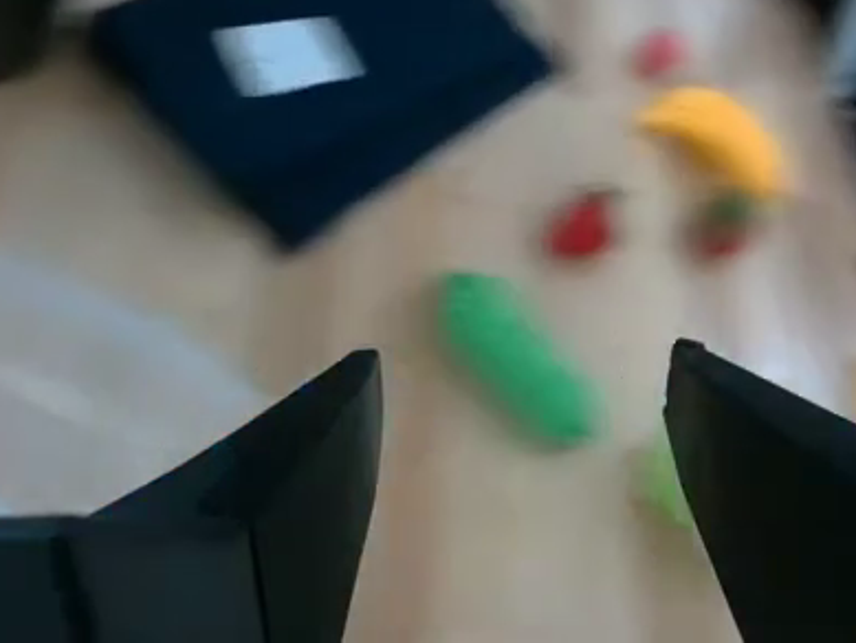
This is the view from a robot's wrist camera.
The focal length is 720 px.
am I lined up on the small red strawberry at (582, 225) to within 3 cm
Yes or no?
No.
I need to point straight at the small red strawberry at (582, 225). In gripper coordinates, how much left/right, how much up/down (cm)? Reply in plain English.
The alignment correction needed for the small red strawberry at (582, 225) in the gripper's own frame is 5.0 cm to the right and 4.8 cm down.
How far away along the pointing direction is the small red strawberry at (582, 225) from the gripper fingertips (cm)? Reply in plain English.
In the gripper's forward direction, the gap from the tips to the small red strawberry at (582, 225) measures 22.9 cm.
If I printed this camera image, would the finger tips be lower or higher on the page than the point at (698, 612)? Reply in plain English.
The finger tips are higher in the camera image.
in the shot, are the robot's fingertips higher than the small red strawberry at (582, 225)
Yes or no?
No.
